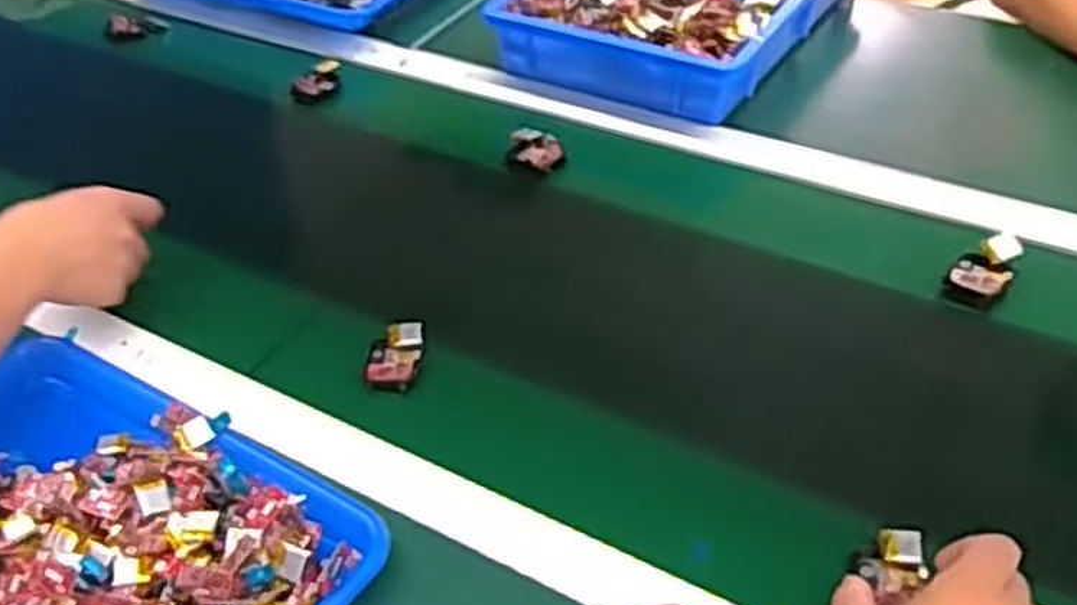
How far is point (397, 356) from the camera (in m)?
0.72
